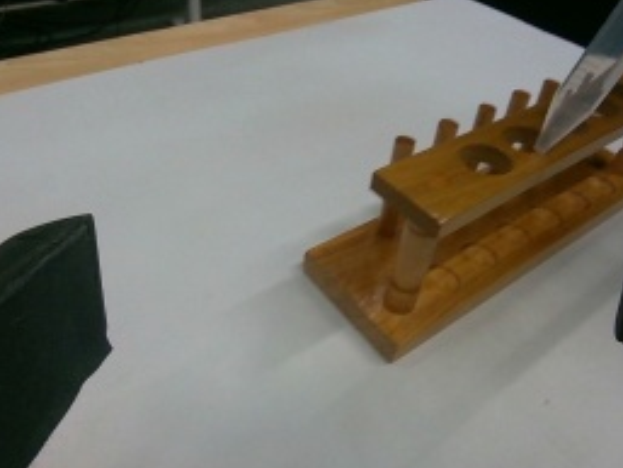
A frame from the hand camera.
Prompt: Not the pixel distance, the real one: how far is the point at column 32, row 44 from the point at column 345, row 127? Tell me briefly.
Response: roughly 68.8 inches

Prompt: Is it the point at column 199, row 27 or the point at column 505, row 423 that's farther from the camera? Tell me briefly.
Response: I'd go with the point at column 199, row 27.

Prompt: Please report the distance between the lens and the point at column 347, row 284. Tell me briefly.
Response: That's 9.9 inches.

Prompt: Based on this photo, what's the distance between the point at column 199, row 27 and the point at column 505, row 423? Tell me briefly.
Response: The distance is about 18.3 inches.

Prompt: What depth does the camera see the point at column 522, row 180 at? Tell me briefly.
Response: It's roughly 8.1 inches from the lens.

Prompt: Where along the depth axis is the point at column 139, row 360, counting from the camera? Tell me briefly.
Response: That's 9.0 inches.

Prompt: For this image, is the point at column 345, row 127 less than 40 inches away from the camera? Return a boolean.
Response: True

